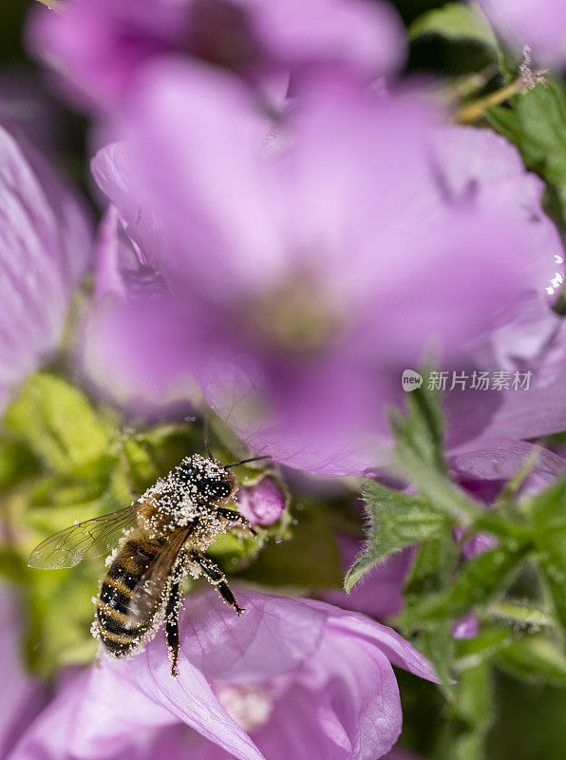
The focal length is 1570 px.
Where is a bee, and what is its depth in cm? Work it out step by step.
Location: (152, 553)
Opposite edges: (91, 629), (253, 458)
Size in pixels = √((253 - 91)² + (629 - 458)²) = 236 px
Real size ≈ 1.4 cm
Distance from the camera = focal length × real size / size in pixels = 1570 × 1.4 / 236 = 9.3 cm
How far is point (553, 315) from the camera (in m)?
0.092
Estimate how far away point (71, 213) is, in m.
0.110
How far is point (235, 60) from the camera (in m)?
0.113
